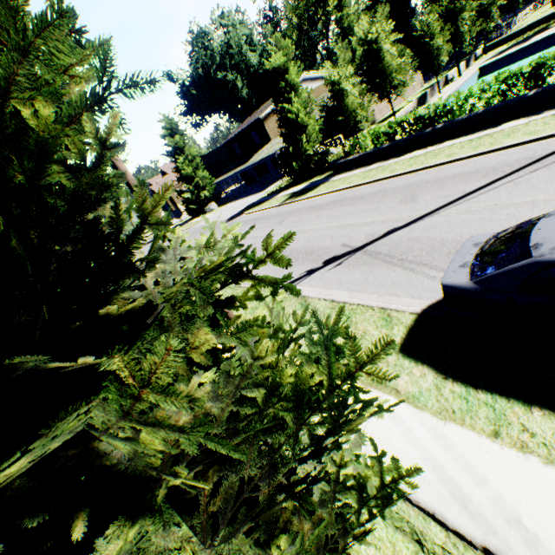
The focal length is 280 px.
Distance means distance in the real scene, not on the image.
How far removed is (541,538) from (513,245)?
337 centimetres

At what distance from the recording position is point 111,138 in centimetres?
137

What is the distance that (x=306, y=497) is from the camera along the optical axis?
1.82 m

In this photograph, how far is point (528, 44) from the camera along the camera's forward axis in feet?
82.7

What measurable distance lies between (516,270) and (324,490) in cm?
363

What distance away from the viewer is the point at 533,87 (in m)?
11.6

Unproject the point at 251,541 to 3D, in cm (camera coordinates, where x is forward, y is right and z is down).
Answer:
(173, -17, 165)

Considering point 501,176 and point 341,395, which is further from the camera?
point 501,176

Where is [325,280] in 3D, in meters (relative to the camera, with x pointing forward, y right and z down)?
(8.82, 1.53, 0.10)

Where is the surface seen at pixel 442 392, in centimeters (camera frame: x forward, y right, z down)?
(422, 251, 175)

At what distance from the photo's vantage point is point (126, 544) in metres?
1.29

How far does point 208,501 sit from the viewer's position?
1978mm

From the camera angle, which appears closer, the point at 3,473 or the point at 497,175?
the point at 3,473

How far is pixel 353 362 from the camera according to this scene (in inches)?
58.5

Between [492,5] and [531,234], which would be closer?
[531,234]

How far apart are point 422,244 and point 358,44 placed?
20112mm

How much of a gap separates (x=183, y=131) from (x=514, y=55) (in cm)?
3925

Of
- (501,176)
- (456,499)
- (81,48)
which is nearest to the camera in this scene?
(81,48)

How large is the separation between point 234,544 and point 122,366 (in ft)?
4.66

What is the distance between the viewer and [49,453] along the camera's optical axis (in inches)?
66.5

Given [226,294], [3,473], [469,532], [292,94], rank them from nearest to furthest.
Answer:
[3,473] < [469,532] < [226,294] < [292,94]

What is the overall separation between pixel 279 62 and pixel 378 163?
12171 mm

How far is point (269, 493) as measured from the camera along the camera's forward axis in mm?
1669
